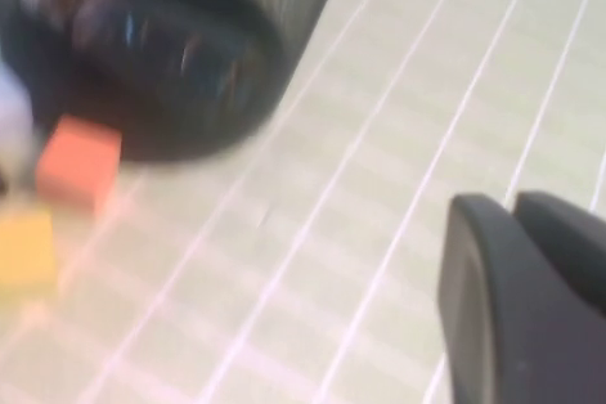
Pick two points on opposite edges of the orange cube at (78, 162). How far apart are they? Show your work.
Physical span: about 4.4 cm
Opposite edges: (44, 153), (116, 174)
Apparent span = sqrt((116 - 44)^2 + (174 - 153)^2) = 75 px
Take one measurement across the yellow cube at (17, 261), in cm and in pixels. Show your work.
Physical span: about 4.2 cm
Opposite edges: (12, 214), (22, 297)
Apparent span = sqrt((22 - 12)^2 + (297 - 214)^2) = 84 px
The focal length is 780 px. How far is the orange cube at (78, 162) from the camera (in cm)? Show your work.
Depth = focal length * physical span / apparent span = 780 * 4.4 / 75 = 45.8 cm
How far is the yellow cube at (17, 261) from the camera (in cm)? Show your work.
Depth = focal length * physical span / apparent span = 780 * 4.2 / 84 = 39.0 cm
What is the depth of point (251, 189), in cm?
46.7
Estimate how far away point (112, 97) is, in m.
0.455
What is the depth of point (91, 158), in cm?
42.8
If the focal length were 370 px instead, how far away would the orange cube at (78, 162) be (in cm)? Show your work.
Depth = focal length * physical span / apparent span = 370 * 4.4 / 75 = 21.7 cm
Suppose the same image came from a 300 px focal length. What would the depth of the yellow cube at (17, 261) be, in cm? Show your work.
Depth = focal length * physical span / apparent span = 300 * 4.2 / 84 = 15.0 cm
